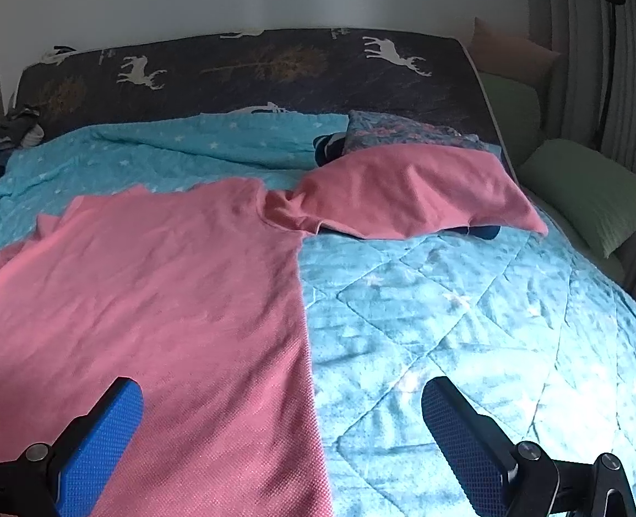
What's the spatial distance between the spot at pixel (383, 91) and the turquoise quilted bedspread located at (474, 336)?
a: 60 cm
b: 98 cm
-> b
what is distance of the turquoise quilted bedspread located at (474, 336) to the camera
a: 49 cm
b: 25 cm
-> b
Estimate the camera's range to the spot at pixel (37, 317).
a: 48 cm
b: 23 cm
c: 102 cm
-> b
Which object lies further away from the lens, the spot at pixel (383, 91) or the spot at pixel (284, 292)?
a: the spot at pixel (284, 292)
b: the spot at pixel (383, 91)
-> b
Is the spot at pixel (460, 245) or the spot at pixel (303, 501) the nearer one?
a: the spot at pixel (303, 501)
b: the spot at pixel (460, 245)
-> a
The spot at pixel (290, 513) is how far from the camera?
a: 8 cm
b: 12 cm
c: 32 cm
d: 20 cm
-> b
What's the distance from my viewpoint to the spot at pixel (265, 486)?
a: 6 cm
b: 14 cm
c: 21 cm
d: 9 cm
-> b
